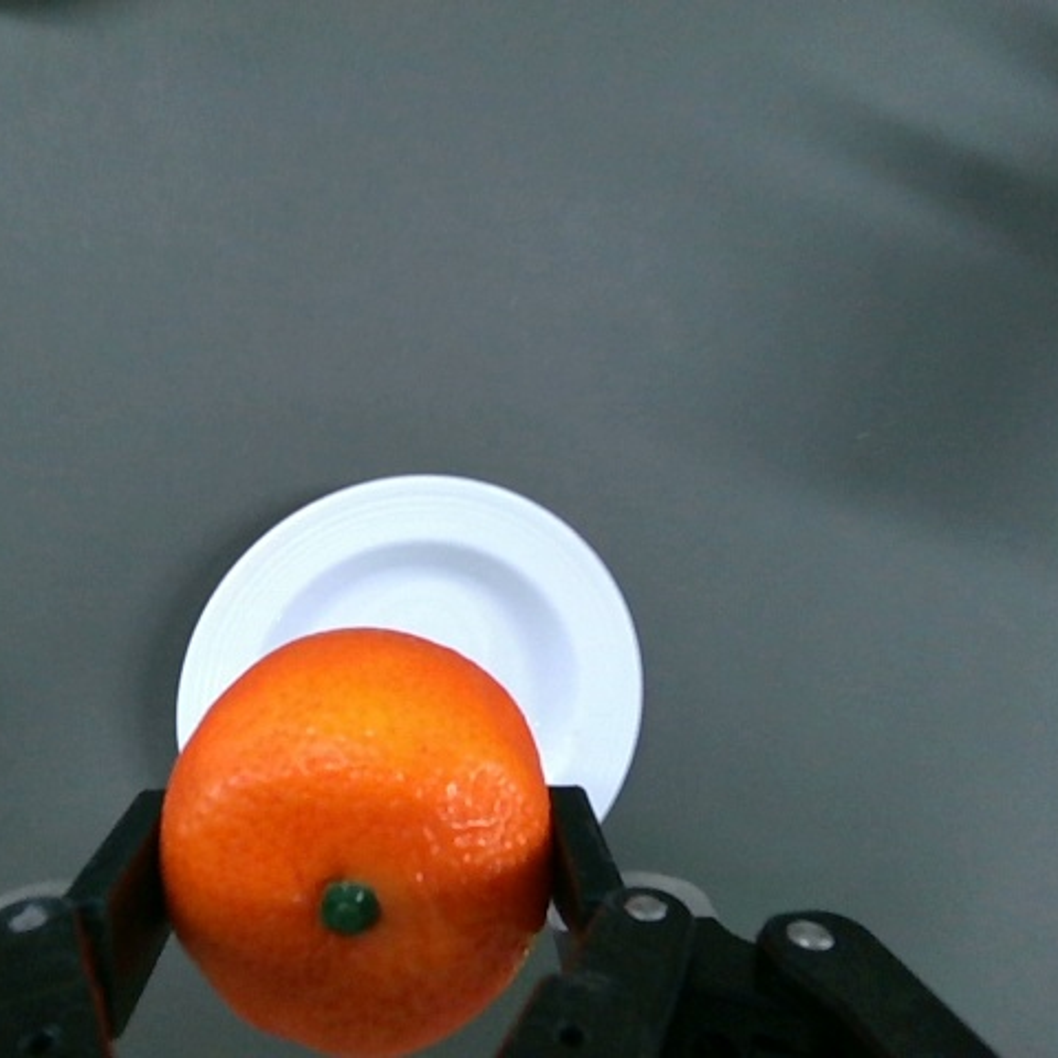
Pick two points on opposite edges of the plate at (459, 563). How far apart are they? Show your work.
Physical size ≈ 21.2 cm
Opposite edges: (214, 593), (640, 667)
Size in the image = √((640 − 214)² + (667 − 593)²) = 432 px
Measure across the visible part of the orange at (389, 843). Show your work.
Physical size ≈ 6.1 cm
Opposite edges: (159, 843), (547, 843)
Size in the image = 547 − 159 = 388 px
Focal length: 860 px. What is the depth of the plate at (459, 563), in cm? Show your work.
Depth = focal length × physical size ÷ size in the image = 860 × 21.2 ÷ 432 = 42.2 cm
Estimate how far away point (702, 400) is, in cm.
44.6
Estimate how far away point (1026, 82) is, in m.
0.465
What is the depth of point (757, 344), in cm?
44.9
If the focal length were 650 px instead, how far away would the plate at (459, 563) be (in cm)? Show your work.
Depth = focal length × physical size ÷ size in the image = 650 × 21.2 ÷ 432 = 31.9 cm
